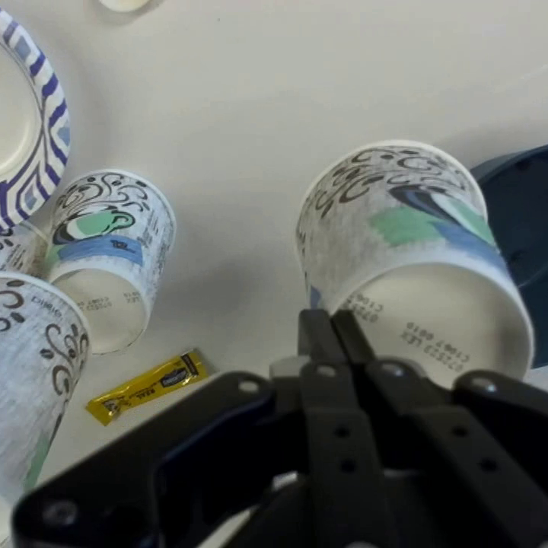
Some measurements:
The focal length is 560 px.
Please work out how wide the cup seen at (113, 238) is. [cm]
6.5cm
Give the depth of the cup seen at (113, 238) relative to the camera. [cm]
31.9cm
Give me the range from the camera to the yellow packet. [cm]
47.3cm
